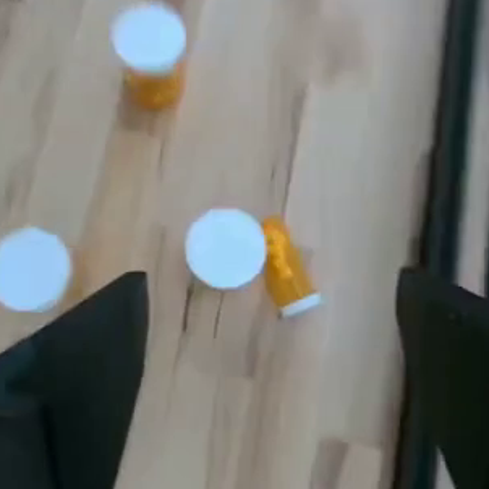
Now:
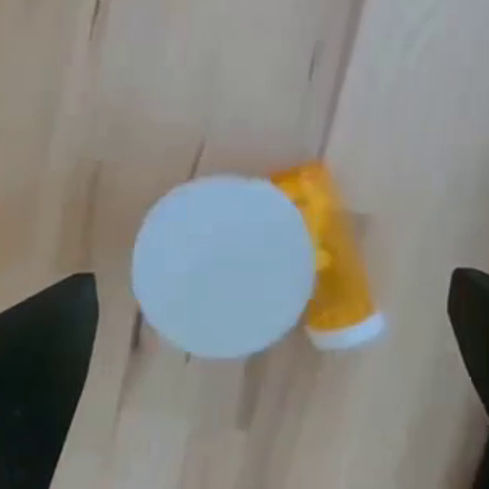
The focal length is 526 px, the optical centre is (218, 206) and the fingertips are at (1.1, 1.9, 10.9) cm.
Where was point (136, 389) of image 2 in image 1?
[185, 354]
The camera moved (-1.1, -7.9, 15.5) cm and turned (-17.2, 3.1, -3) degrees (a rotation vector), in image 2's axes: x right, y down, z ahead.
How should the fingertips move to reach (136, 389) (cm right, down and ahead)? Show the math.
In image 1: (185, 354)
Lens distortion: small
Corrected for the turn = (185, 354) rotated by (17.2, -3.1, 3) degrees = (154, 190)
Parallax in y = 190 - 389 = -199 px
Pixels from centre = 190 - 206 = -16 px
Depth = (focal length * move down - pixels from centre * move ahead) / parallax = (526 * (-7.9) - (-16) * 15.5) / (-199) = (-4155.4 - (-248)) / (-199) = -3907.4 / (-199) = 19.6 cm
Right of the camera = (x - centre x) * depth / focal length = (136 - 218) * 19.6 / 526 = -3.1 cm
Down from the camera = (y - centre y) * depth / focal length = (389 - 206) * 19.6 / 526 = 6.8 cm
From the fingertips = (right, down, depth) - fingertips = (-3.1, 6.8, 19.6) - (1.1, 1.9, 10.9) = (-4.2, 4.9, 8.7) cm
Between the fingers? no
